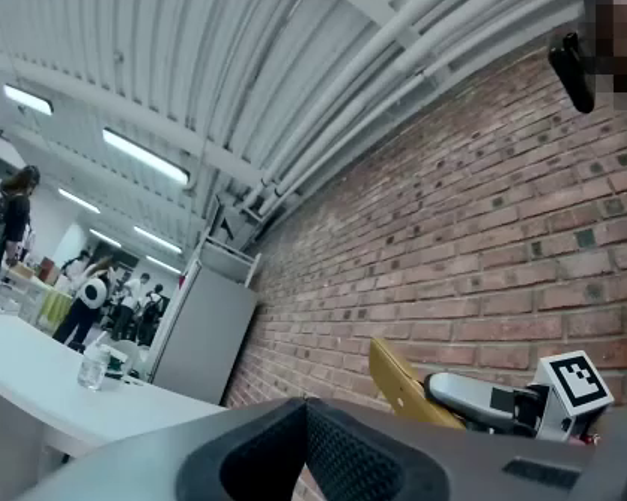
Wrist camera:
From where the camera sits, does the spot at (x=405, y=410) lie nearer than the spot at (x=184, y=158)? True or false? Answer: True.
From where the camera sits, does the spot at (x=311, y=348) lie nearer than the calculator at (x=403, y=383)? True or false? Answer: False.
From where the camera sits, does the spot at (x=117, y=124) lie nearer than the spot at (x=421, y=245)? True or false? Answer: False.
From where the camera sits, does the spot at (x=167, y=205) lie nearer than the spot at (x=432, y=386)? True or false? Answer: False.
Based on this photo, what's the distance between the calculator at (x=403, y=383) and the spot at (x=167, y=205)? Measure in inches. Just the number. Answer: 180
